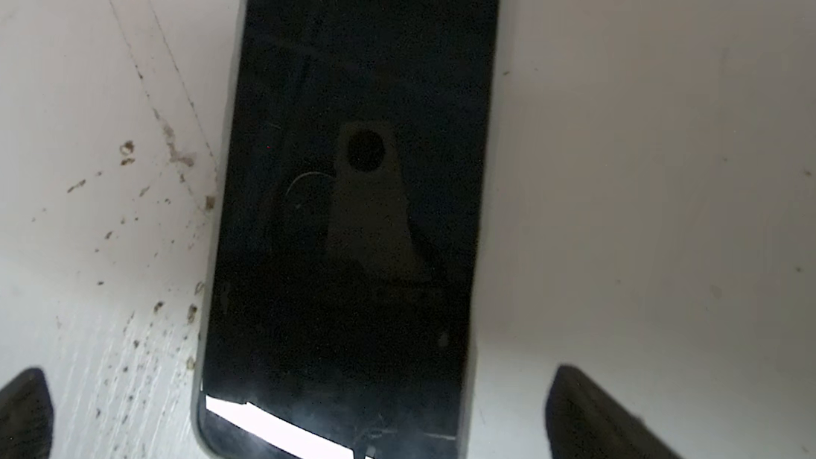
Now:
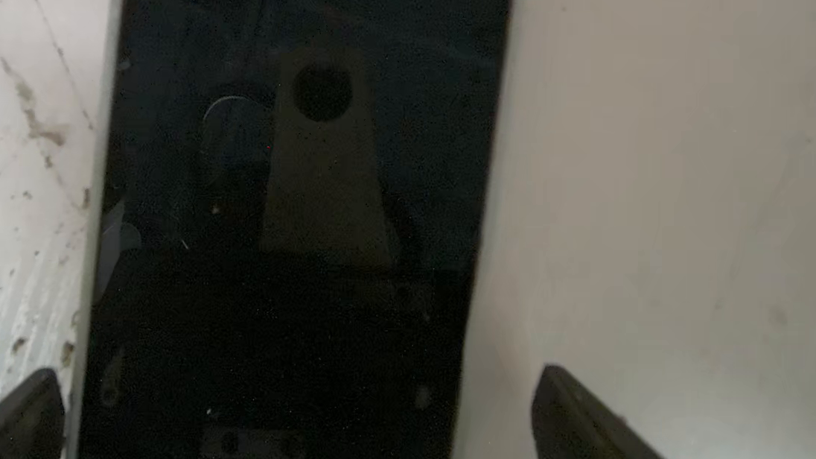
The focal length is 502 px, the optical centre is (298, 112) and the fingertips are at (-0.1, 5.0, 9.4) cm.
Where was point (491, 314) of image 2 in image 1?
[487, 286]
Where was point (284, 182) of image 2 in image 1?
[340, 215]
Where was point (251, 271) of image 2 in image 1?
[317, 276]
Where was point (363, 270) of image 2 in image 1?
[397, 278]
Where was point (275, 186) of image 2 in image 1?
[334, 219]
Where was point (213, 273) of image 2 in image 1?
[291, 275]
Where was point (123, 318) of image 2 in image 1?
[229, 300]
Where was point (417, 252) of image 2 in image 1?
[434, 265]
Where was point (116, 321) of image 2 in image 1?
[224, 301]
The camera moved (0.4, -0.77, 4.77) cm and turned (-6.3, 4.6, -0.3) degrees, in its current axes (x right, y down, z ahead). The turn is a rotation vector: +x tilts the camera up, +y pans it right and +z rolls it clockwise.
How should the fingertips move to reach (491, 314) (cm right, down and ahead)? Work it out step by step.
In image 1: (487, 286)
Lens distortion: small
Corrected for the turn = (487, 286) rotated by (6.3, -4.6, 0.3) degrees = (437, 223)
Disparity in y = 223 - 314 = -91 px
Pixels from centre = 223 - 112 = 111 px
Depth = (focal length × move down - pixels from centre × move ahead) / disparity = (502 × (-0.77) - 111 × 4.77) / (-91) = (-386.54 - 529.47) / (-91) = -916.01 / (-91) = 10.1 cm
Right of the camera ≈ 3.9 cm
Down from the camera ≈ 3.8 cm
Offset = (right, down, depth) - fingertips = (3.9, 3.8, 10.1) - (-0.1, 5.0, 9.4) = (4.0, -1.2, 0.7) cm
Would closing now pinch that exact spot? maybe
